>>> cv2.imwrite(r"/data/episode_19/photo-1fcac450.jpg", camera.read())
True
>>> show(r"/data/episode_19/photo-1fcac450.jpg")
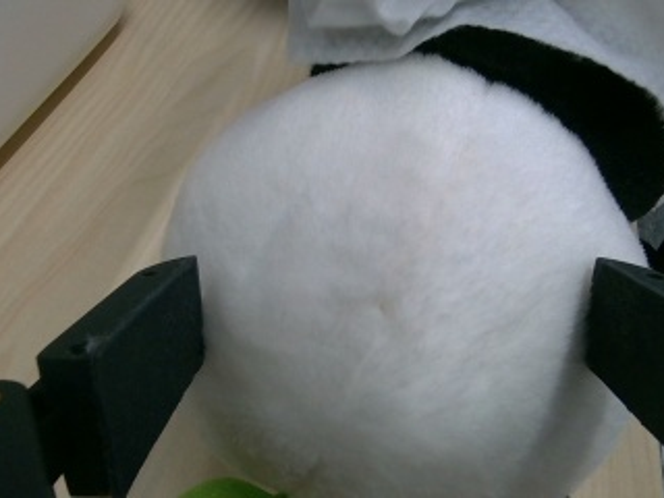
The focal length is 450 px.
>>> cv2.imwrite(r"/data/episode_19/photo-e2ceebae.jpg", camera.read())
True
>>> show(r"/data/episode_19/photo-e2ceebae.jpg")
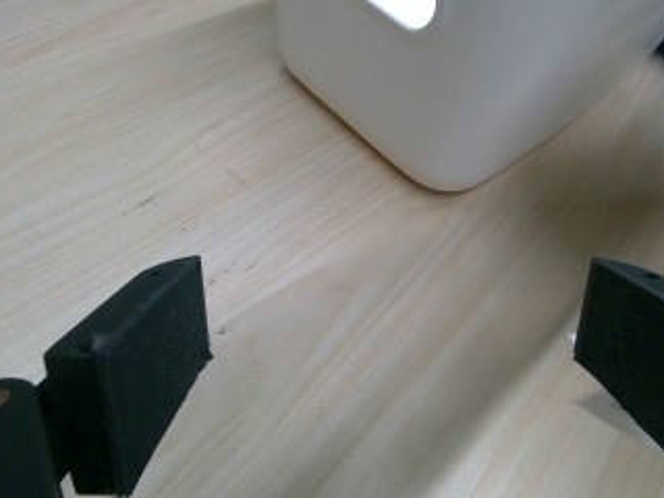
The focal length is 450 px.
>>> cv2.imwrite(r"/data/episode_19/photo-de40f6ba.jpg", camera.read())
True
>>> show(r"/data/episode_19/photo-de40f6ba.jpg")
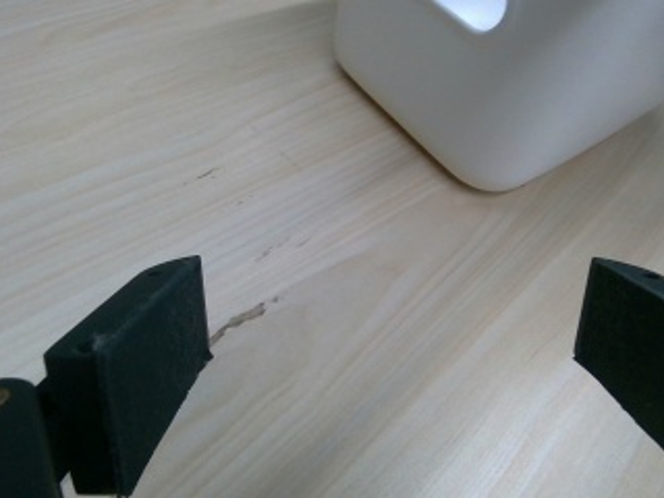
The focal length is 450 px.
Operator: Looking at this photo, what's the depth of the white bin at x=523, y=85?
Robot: 204 millimetres or so.
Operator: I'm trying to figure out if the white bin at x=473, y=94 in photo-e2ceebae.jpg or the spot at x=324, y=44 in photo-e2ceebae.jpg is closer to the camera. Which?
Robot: The white bin at x=473, y=94 in photo-e2ceebae.jpg is closer.
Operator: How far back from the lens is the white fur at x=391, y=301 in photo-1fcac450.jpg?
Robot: It's about 78 millimetres away.
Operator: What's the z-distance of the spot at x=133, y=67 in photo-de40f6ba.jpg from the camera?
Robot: 285 millimetres or so.
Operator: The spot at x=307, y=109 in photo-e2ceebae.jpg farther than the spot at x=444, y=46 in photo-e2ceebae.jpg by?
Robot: Around 101 millimetres deeper.
